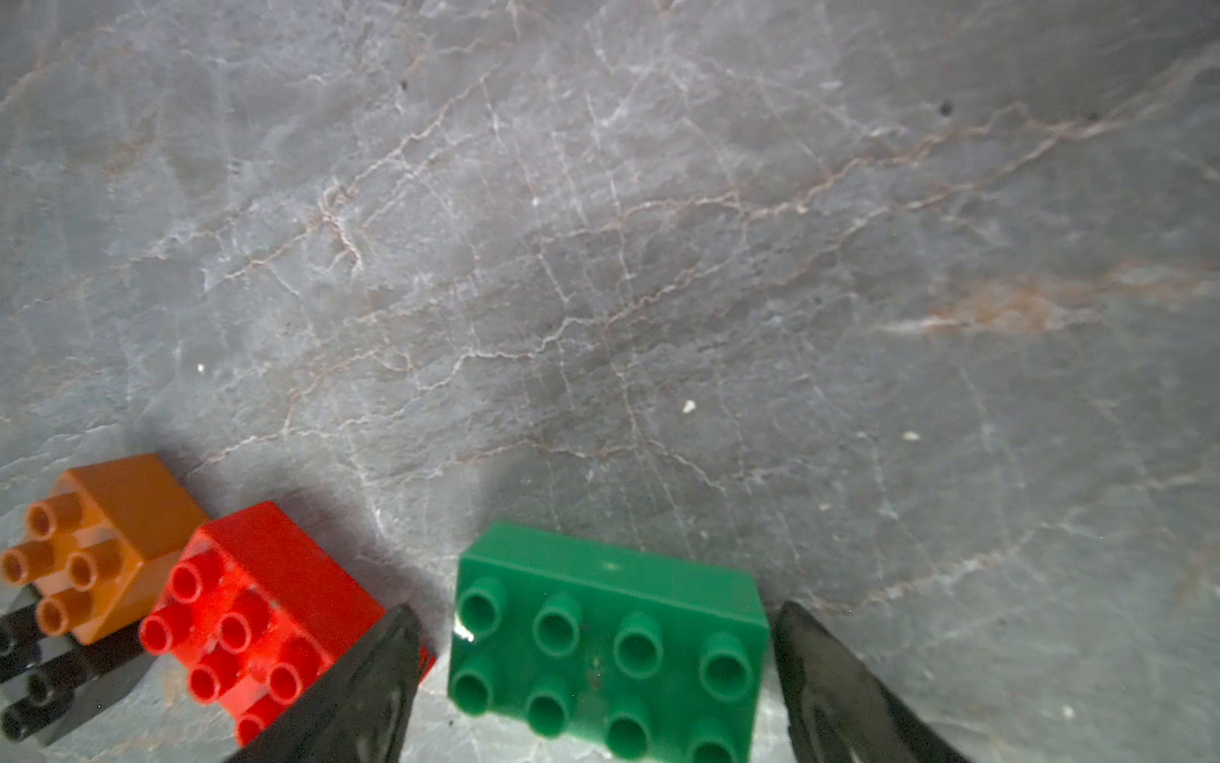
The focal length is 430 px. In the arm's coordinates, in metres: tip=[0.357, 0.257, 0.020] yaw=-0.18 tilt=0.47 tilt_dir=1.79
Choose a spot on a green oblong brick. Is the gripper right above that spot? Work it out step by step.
Green oblong brick: pixel (608, 648)
Spot straight below the gripper: (600, 623)
Gap right in the picture ≈ 0.004 m
Gap up in the picture ≈ 0.003 m
Picture right, in the arm's axes = (cos(yaw), sin(yaw)) = (cos(-0.18), sin(-0.18)) = (0.984, -0.179)
Picture up, in the arm's axes = (-sin(yaw), cos(yaw)) = (0.179, 0.984)
Move = gap right × picture right + gap up × picture up = 0.004 × (0.984, -0.179) + 0.003 × (0.179, 0.984) = (0.004, 0.002) m
Goal = tip + move = (0.357, 0.257) + (0.004, 0.002) = (0.361, 0.259) m
Distance to move = √(0.004² + 0.002²) = 0.004 m
Lined up (within 0.02 m)? 0.004 < 0.02, so yes
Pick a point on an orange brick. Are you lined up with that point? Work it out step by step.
Orange brick: pixel (110, 529)
Spot straight below the gripper: (600, 623)
Gap right in the picture ≈ -0.125 m
Gap up in the picture ≈ 0.014 m
Picture right, in the arm's axes = (cos(yaw), sin(yaw)) = (cos(-0.18), sin(-0.18)) = (0.984, -0.179)
Picture up, in the arm's axes = (-sin(yaw), cos(yaw)) = (0.179, 0.984)
Move = gap right × picture right + gap up × picture up = -0.125 × (0.984, -0.179) + 0.014 × (0.179, 0.984) = (-0.120, 0.036) m
Goal = tip + move = (0.357, 0.257) + (-0.120, 0.036) = (0.237, 0.293) m
Distance to move = √((-0.120)² + 0.036²) = 0.125 m
Lined up (within 0.02 m)? 0.125 ≥ 0.02, so no
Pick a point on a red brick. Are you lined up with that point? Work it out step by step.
Red brick: pixel (251, 627)
Spot straight below the gripper: (600, 623)
Gap right in the picture ≈ -0.080 m
Gap up in the picture ≈ -0.003 m
Picture right, in the arm's axes = (cos(yaw), sin(yaw)) = (cos(-0.18), sin(-0.18)) = (0.984, -0.179)
Picture up, in the arm's axes = (-sin(yaw), cos(yaw)) = (0.179, 0.984)
Move = gap right × picture right + gap up × picture up = -0.080 × (0.984, -0.179) + (-0.003) × (0.179, 0.984) = (-0.079, 0.011) m
Goal = tip + move = (0.357, 0.257) + (-0.079, 0.011) = (0.278, 0.268) m
Distance to move = √((-0.079)² + 0.011²) = 0.080 m
Lined up (within 0.02 m)? 0.080 ≥ 0.02, so no
